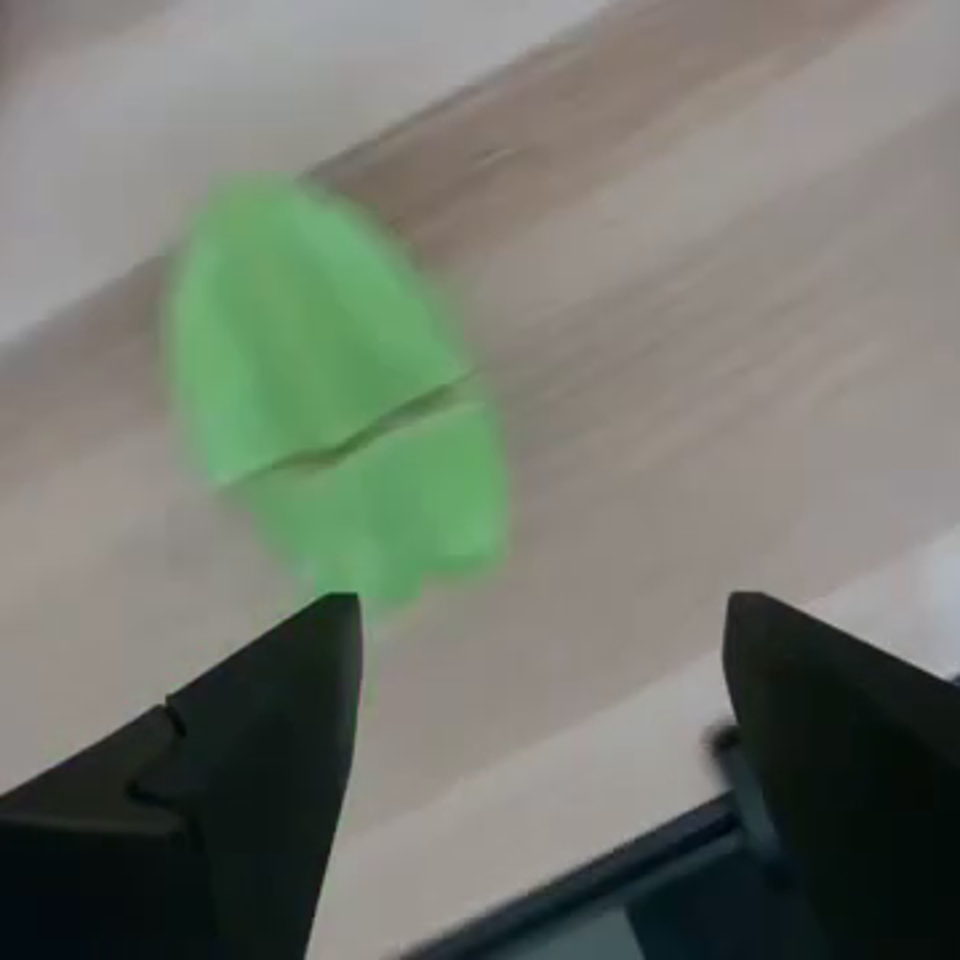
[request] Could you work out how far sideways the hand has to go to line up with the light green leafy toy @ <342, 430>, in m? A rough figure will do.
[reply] 0.03 meters left
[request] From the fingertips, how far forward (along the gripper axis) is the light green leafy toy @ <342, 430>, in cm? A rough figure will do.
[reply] 3 centimeters
